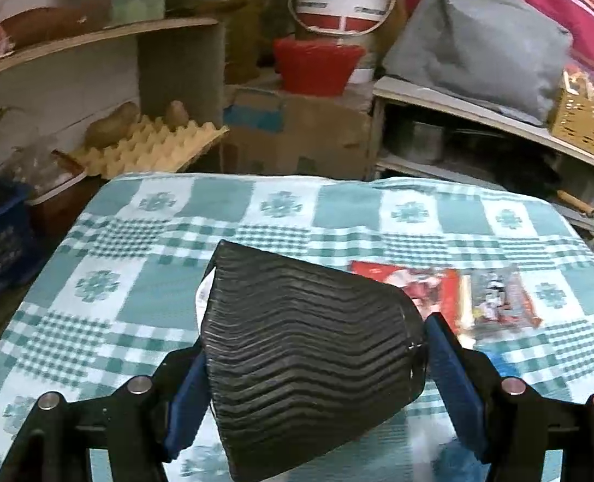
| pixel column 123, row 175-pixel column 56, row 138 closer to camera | pixel column 123, row 175 |
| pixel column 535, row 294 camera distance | 30 centimeters |
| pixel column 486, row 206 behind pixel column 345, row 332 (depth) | 33 centimeters |
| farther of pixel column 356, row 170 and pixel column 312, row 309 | pixel column 356, row 170 |
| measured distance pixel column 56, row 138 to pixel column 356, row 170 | 68 centimeters |
